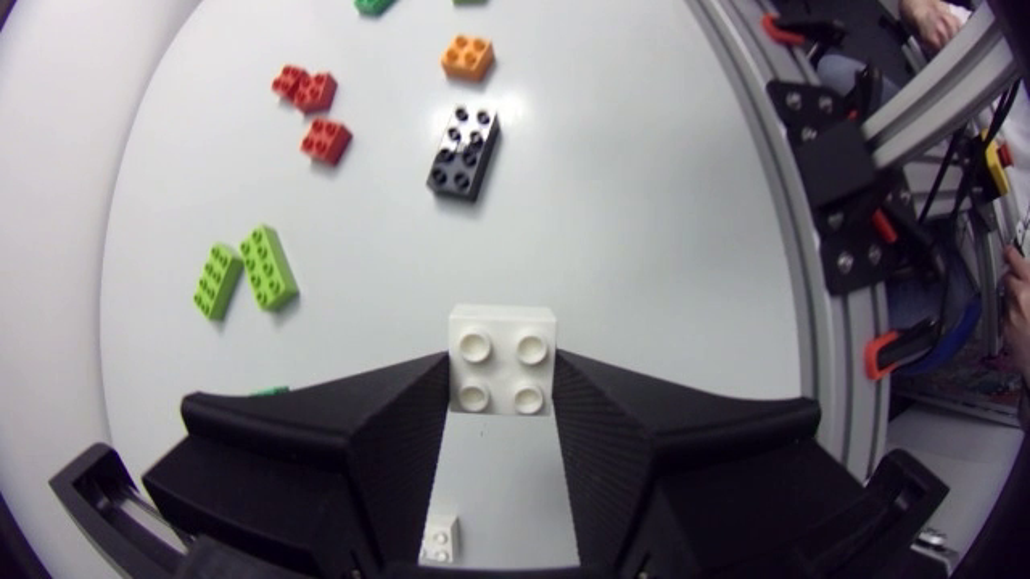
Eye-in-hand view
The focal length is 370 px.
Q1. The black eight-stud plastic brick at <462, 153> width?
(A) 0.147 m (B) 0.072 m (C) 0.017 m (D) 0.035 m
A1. D

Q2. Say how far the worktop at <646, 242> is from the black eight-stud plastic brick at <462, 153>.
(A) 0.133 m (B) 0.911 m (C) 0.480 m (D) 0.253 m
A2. A

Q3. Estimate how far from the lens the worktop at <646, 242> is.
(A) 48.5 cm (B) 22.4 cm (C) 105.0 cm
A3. B

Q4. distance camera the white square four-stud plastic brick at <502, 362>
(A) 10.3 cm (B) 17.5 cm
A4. A

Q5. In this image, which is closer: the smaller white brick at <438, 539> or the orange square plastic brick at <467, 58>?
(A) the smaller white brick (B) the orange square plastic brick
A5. A

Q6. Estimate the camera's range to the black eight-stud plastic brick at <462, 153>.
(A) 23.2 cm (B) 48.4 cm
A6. A

